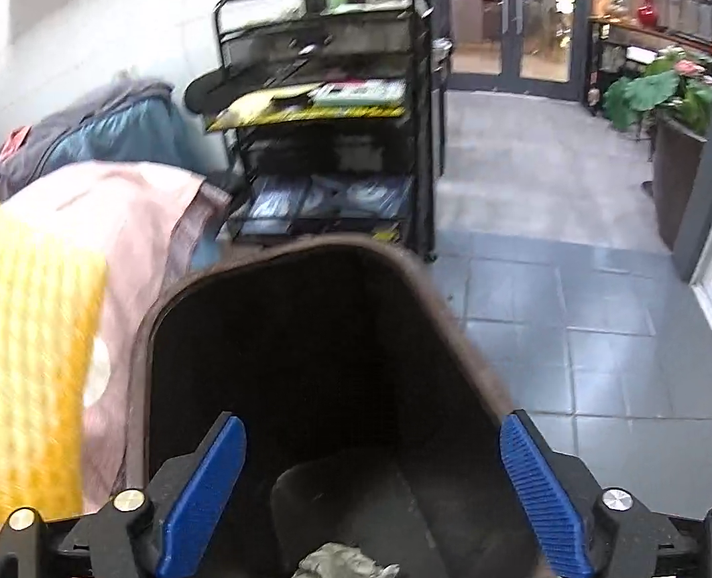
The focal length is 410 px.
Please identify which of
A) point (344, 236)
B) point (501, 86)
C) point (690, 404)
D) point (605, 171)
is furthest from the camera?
point (501, 86)

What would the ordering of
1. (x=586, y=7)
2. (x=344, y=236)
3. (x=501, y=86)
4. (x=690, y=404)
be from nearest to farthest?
1. (x=344, y=236)
2. (x=690, y=404)
3. (x=586, y=7)
4. (x=501, y=86)

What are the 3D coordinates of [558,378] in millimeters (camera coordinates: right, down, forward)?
(515, 223, 946)

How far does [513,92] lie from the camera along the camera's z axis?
3.613 metres

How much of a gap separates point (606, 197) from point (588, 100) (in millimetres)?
2031

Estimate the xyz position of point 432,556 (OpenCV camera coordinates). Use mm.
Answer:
(82, 293, 380)

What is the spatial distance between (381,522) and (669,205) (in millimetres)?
1799

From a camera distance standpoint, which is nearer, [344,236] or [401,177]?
[344,236]

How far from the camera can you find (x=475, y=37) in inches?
134.72

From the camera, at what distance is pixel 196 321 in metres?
0.312

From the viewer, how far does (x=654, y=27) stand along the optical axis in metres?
2.476

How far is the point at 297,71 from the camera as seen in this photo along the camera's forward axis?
0.669m

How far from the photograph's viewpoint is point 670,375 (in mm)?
872

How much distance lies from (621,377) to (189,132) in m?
1.490

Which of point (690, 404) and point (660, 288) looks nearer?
point (690, 404)

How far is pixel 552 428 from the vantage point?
0.840 meters

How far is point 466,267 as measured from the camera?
1341mm

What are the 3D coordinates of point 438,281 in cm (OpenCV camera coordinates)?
(26.0, -2.5, 129.3)

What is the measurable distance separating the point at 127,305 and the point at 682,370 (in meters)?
1.256

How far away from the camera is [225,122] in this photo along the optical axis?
59.3cm

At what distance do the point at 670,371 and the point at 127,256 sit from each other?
1.227m

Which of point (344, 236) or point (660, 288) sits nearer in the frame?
point (344, 236)

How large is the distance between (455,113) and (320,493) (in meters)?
3.278
